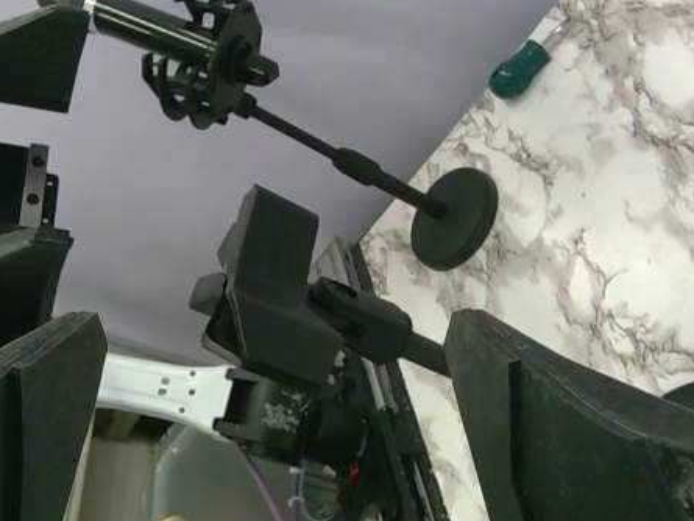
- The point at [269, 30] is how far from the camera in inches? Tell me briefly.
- About 25.3 inches.
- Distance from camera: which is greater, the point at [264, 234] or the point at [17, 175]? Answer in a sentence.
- That would be the point at [17, 175].
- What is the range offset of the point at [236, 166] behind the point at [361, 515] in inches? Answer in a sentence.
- The point at [236, 166] sits 6.2 inches further back.
